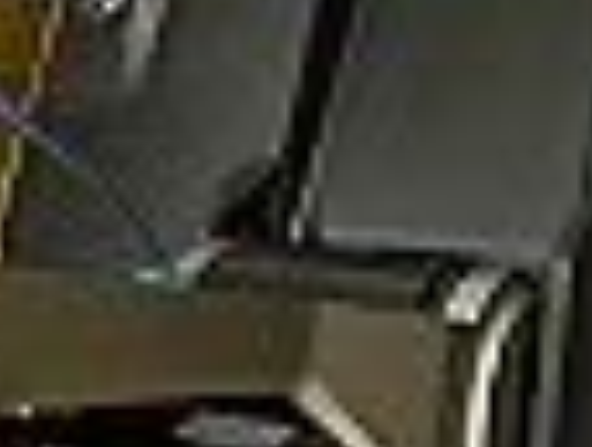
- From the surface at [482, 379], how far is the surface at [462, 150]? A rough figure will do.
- Approximately 0.18 metres
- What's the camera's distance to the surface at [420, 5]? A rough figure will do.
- Approximately 0.58 metres
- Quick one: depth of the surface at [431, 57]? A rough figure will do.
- Approximately 0.56 metres
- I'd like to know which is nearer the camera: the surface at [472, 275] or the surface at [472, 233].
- The surface at [472, 275]
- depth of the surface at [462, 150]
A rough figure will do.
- Approximately 0.53 metres
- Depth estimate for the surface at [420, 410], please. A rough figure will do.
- Approximately 0.37 metres
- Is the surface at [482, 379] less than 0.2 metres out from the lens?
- No
